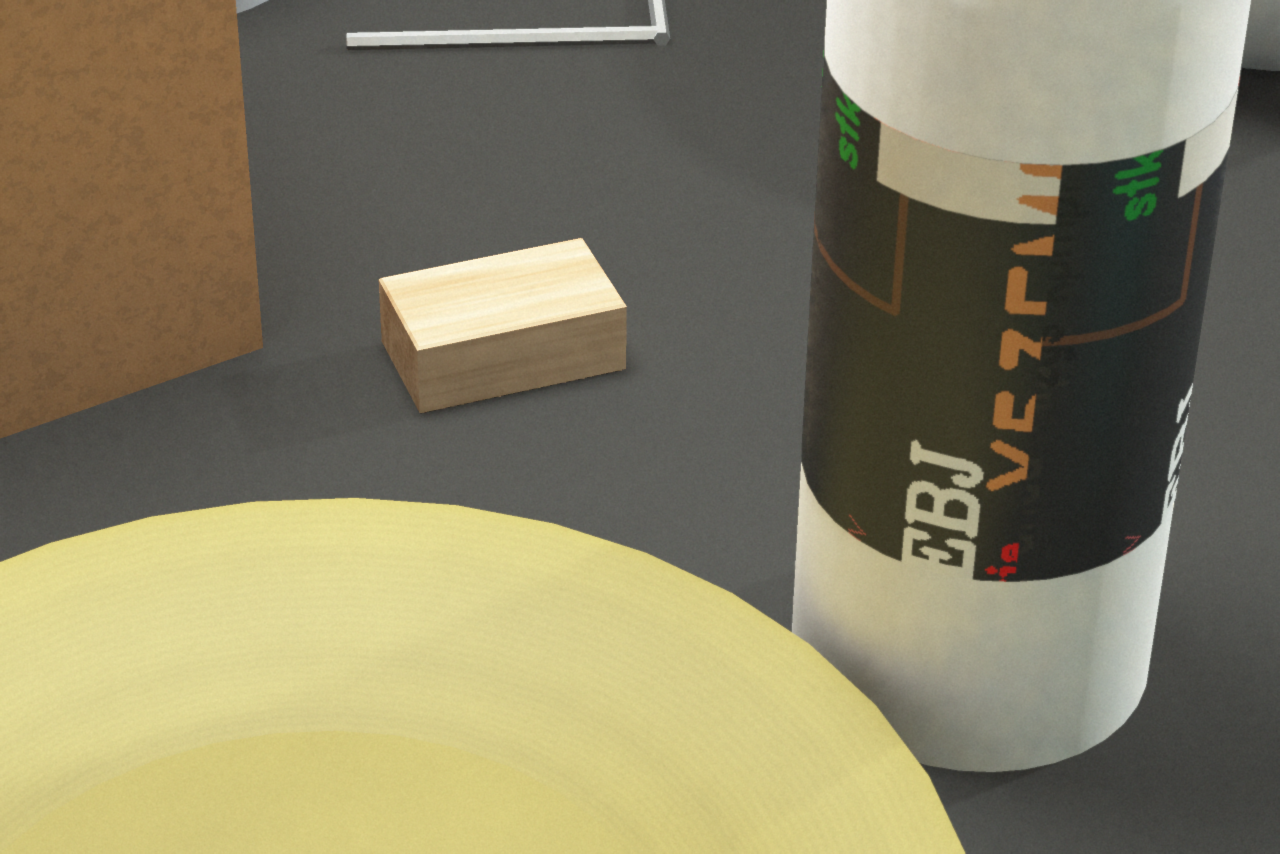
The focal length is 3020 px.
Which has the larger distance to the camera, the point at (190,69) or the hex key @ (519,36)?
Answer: The hex key @ (519,36)
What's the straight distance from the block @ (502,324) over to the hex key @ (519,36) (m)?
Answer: 0.127 metres
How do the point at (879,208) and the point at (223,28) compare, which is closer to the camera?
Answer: The point at (879,208)
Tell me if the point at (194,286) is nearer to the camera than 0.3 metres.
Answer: No
